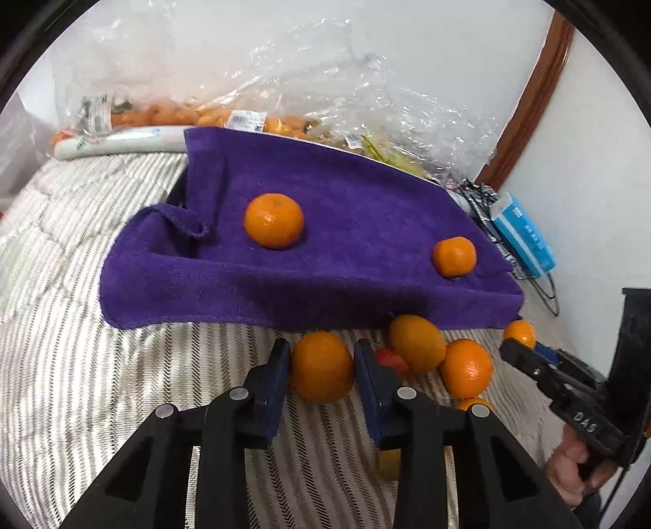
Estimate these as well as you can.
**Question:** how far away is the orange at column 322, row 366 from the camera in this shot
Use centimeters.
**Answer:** approximately 10.9 cm

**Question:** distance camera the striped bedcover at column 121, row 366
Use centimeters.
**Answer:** approximately 9.4 cm

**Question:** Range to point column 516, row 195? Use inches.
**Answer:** approximately 19.9 in

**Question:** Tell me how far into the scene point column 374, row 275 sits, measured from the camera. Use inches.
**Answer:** approximately 7.6 in

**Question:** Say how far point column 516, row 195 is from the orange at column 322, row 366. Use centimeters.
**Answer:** approximately 72.6 cm

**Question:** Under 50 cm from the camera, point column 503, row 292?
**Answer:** yes

